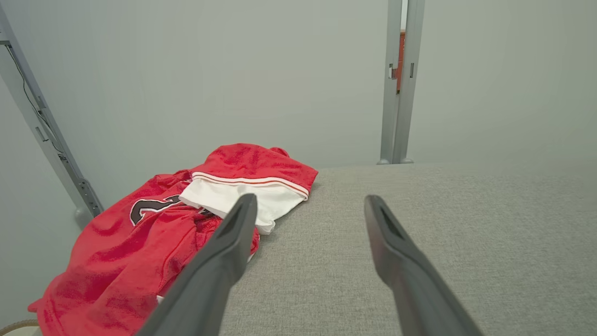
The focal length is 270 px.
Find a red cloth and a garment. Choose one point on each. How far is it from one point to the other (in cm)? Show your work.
Red cloth: at (87, 306), depth ≈ 26.3 cm
Garment: at (243, 169), depth ≈ 38.3 cm
Difference across the image ≈ 19.9 cm
Depth difference = 38.3 - 26.3 = 12.0 cm
Distance = √(difference across the image² + depth difference²) = √(19.9² + 12.0²) = 23.2 cm
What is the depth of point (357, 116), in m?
0.726
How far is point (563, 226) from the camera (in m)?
0.293
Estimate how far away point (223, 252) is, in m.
0.075
